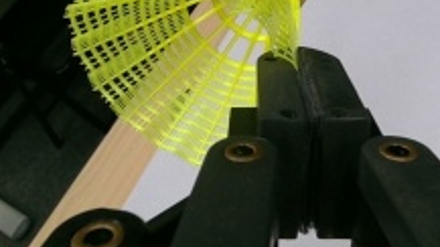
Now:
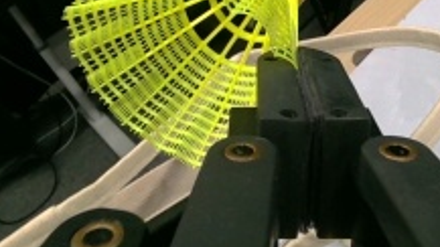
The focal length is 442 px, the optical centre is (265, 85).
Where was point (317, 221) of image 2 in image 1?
on the gripper
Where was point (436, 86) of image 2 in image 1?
hidden
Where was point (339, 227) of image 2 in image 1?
on the gripper
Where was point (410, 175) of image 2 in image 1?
on the gripper
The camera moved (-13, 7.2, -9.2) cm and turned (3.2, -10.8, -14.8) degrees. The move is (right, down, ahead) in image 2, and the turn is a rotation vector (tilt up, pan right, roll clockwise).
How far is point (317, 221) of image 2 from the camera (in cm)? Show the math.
Match in image 1: it moves with the camera, so can't triangulate
Estimated depth ≈ 8.7 cm
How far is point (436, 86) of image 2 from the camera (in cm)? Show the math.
Match in image 1: hidden, so can't triangulate
Estimated depth ≈ 45.8 cm
